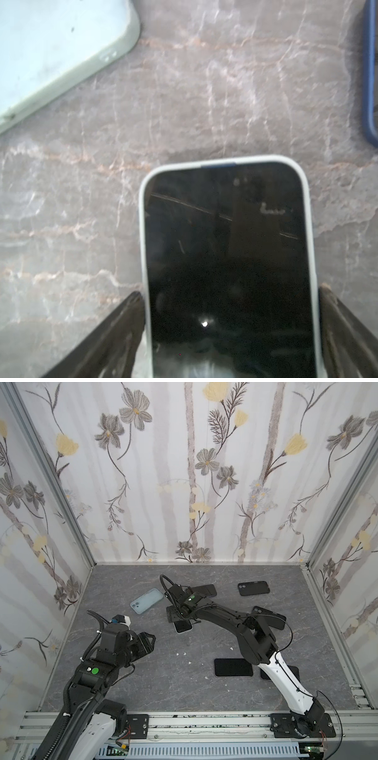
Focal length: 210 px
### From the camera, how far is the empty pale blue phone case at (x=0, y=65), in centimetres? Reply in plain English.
About 13.5 centimetres.

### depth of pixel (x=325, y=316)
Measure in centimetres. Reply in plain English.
7.4 centimetres.

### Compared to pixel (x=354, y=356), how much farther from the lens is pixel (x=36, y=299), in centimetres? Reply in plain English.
My estimate is 7.6 centimetres.

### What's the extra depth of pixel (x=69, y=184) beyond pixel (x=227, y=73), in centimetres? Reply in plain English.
Depth difference is 2.4 centimetres.

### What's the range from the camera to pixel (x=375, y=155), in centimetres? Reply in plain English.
It's about 8.3 centimetres away.

